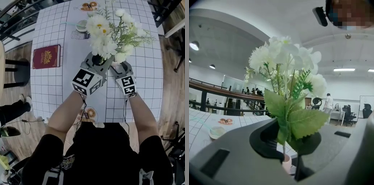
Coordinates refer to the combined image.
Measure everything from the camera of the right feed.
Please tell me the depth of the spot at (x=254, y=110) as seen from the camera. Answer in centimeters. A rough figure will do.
80

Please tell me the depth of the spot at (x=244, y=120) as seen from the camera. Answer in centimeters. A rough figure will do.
45

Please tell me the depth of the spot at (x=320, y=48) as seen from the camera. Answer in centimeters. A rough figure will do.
173

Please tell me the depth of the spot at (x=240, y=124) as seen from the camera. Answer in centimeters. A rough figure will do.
36

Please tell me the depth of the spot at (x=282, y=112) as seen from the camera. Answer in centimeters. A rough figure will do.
8

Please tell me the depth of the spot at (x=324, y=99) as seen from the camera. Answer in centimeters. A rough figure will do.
315

